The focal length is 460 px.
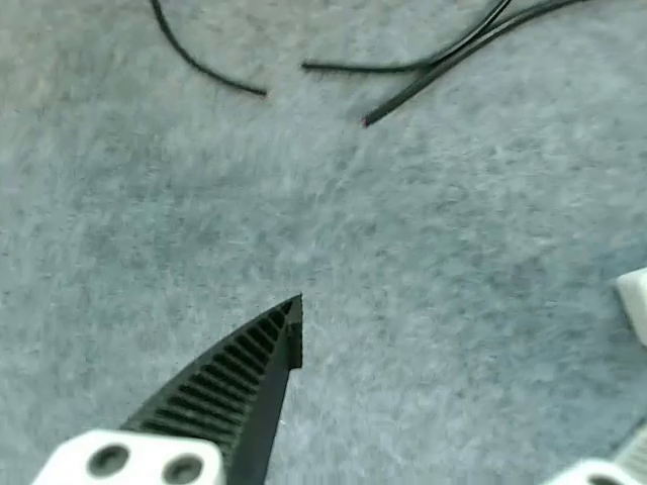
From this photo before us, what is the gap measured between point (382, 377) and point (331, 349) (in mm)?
26

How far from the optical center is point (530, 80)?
7.72 inches

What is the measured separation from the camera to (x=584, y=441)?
0.18 metres

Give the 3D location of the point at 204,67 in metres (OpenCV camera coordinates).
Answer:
(-0.059, -0.088, 0.230)

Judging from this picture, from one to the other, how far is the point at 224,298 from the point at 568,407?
0.15 m

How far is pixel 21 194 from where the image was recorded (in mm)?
251

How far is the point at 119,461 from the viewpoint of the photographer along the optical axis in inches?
2.89

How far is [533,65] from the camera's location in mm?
196

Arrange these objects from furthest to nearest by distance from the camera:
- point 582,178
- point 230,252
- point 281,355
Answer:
point 230,252 > point 582,178 > point 281,355

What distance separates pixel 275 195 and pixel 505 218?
0.340 feet

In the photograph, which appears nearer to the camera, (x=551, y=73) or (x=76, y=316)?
(x=551, y=73)

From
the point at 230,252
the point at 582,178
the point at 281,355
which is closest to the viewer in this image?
the point at 281,355

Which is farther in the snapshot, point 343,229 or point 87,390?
point 87,390

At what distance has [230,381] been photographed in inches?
3.83

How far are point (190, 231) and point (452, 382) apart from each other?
14.0cm

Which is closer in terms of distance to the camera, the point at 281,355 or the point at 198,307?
the point at 281,355

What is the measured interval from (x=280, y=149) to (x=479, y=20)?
0.10 metres

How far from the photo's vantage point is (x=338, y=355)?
20.4 centimetres

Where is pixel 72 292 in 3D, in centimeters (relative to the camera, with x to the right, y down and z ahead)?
(-13.1, 2.6, 24.0)

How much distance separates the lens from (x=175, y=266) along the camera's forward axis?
22.7cm

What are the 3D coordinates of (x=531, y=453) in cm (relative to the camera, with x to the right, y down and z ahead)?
(8.5, 8.5, 18.6)

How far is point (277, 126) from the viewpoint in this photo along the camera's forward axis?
0.723 feet

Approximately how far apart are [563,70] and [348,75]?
0.303 feet
